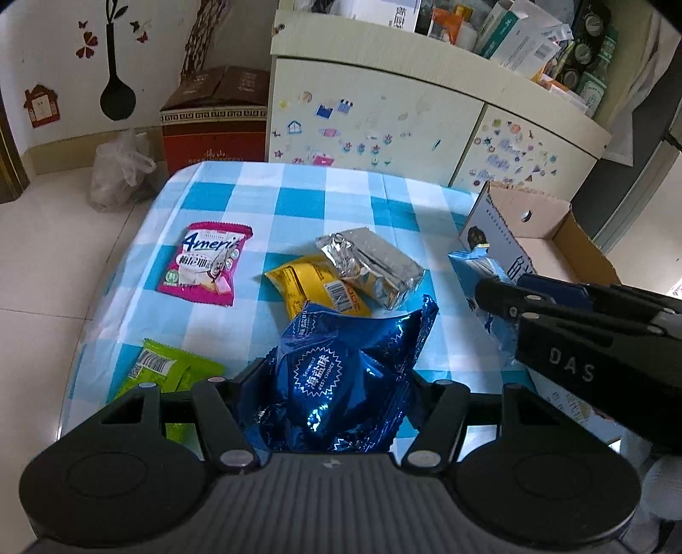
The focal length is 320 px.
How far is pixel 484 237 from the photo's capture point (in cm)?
31.0

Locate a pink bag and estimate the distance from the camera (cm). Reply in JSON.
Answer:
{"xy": [205, 264], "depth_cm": 26.2}

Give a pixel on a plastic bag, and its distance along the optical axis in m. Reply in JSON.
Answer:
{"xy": [119, 171], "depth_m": 0.576}

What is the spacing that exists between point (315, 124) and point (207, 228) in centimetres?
18.8

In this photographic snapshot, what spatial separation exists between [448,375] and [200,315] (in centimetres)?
21.1

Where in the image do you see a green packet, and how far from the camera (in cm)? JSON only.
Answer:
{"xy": [166, 367], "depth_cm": 20.4}

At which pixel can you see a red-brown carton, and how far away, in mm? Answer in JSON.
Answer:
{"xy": [213, 124], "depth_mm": 491}

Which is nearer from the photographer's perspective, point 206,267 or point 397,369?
point 397,369

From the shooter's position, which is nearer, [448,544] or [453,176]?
[448,544]

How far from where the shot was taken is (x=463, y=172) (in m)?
0.411

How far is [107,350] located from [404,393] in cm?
23.1

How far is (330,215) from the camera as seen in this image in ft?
1.119

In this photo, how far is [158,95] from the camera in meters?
0.660

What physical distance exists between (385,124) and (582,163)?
0.356m

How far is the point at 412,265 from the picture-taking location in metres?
0.273

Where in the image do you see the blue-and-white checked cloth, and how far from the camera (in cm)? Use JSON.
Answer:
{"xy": [324, 200], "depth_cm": 35.6}

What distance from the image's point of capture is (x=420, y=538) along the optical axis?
38 millimetres

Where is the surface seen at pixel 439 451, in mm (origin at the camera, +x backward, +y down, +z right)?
(-62, 36, 24)

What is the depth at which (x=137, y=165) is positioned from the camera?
581 mm

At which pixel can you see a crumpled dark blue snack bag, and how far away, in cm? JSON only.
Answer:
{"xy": [341, 367], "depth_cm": 12.1}

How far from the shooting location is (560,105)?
303mm

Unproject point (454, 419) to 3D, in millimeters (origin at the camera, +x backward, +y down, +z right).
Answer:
(-75, 34, 32)
